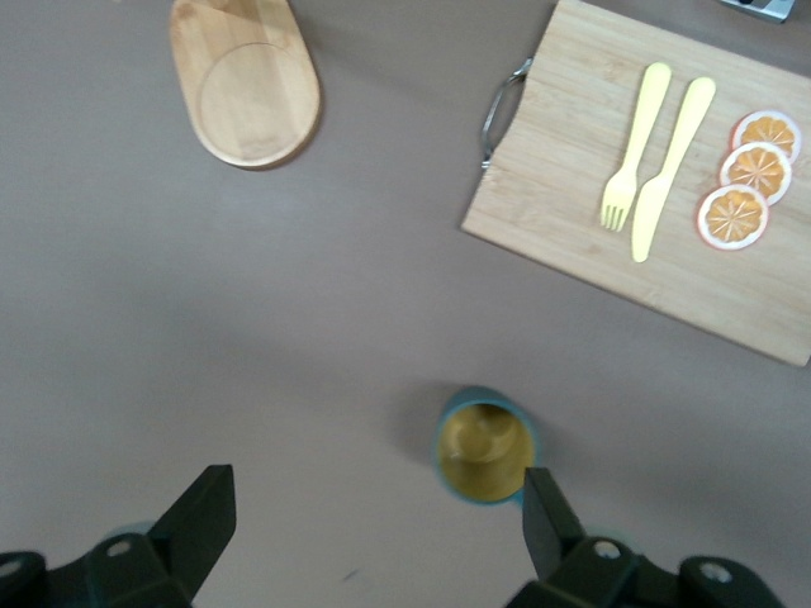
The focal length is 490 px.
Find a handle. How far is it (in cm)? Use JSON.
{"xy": [657, 75], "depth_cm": 44.2}
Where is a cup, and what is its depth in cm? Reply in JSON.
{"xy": [485, 440], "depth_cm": 47.4}
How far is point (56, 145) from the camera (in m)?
0.53
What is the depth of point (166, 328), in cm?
51.3
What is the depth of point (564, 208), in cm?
45.5
